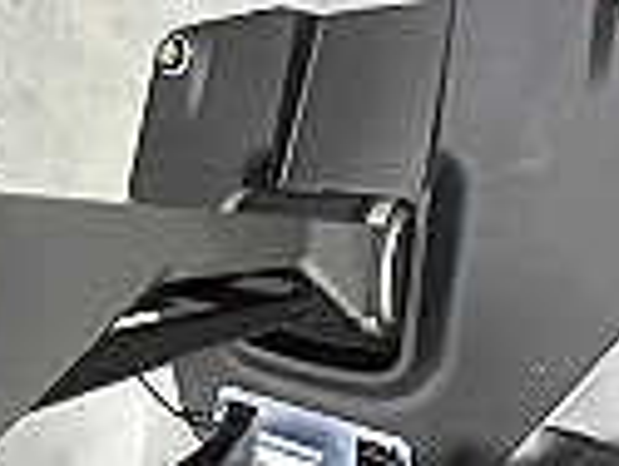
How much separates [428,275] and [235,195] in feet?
0.66

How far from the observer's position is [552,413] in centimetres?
34.0

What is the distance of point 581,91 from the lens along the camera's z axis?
0.37 metres

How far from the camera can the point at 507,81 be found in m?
0.40

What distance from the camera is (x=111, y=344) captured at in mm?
176

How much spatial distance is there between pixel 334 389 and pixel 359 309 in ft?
0.46

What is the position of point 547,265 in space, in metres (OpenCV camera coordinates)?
(0.200, 0.027, 0.363)

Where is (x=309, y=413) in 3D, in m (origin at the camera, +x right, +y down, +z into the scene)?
(0.001, 0.182, 0.450)

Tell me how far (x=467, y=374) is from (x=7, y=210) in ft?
1.17

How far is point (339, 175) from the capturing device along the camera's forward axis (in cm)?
51.0

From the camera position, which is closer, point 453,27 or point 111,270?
point 111,270

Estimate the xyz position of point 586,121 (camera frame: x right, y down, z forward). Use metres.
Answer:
(0.236, -0.095, 0.365)

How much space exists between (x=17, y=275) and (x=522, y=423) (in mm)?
370

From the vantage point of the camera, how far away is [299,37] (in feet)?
1.80

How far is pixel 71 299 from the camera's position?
141mm

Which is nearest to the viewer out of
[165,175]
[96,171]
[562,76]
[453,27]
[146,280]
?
[146,280]

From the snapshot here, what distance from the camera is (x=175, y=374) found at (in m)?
0.55

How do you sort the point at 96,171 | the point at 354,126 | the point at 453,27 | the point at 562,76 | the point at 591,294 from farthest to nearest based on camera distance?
the point at 96,171
the point at 354,126
the point at 453,27
the point at 562,76
the point at 591,294

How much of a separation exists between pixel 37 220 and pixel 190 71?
1.713 feet

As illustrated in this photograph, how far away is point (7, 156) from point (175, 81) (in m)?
0.90

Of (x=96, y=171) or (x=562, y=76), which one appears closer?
(x=562, y=76)

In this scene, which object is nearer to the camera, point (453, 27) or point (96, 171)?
point (453, 27)

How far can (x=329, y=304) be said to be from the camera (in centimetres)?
31.9
